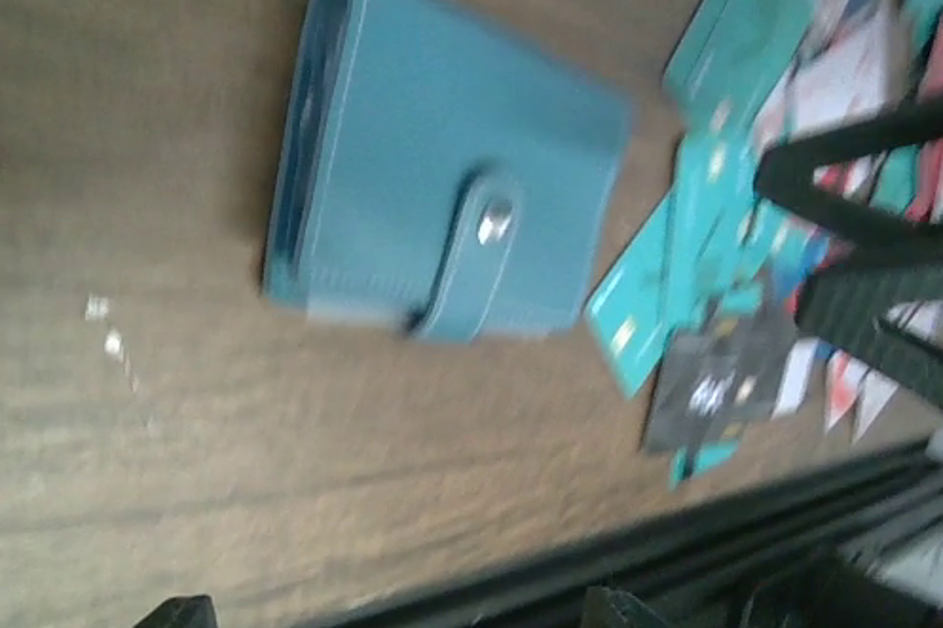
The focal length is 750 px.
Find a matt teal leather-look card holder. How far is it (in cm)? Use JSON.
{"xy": [450, 164], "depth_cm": 18.3}
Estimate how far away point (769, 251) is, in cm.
33.4
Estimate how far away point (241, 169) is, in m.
0.17
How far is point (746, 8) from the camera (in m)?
0.28
